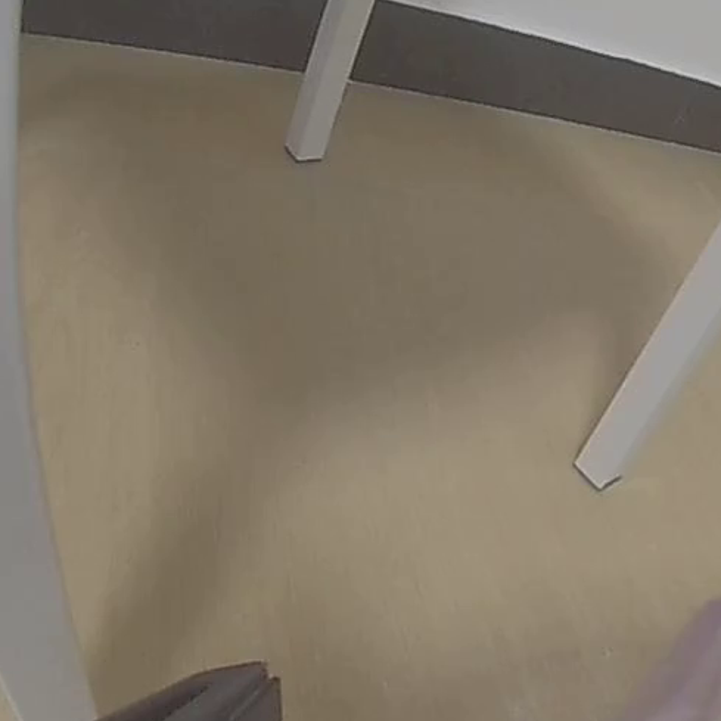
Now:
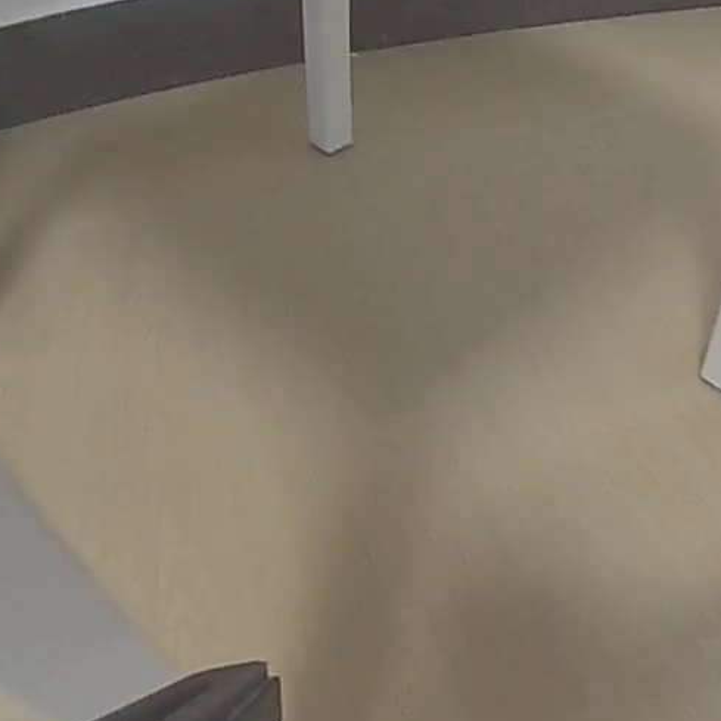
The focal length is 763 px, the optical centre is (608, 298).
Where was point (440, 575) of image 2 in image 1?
[281, 568]
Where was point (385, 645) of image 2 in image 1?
[211, 614]
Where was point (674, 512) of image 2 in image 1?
[515, 577]
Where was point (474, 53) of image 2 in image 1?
[457, 118]
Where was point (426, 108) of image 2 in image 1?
[398, 151]
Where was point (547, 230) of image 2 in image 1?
[474, 294]
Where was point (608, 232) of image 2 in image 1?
[528, 313]
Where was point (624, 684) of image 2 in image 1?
[425, 718]
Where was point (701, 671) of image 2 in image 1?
out of view
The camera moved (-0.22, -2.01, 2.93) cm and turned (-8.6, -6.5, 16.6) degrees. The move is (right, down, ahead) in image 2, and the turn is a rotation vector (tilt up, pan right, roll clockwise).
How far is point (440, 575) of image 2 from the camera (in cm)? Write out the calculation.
Match in image 1: (281, 568)
Lens distortion: too large to triangulate
Estimated depth ~ 35.0 cm
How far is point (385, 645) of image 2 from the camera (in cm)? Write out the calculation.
Match in image 1: (211, 614)
Lens distortion: too large to triangulate
Estimated depth ~ 32.1 cm
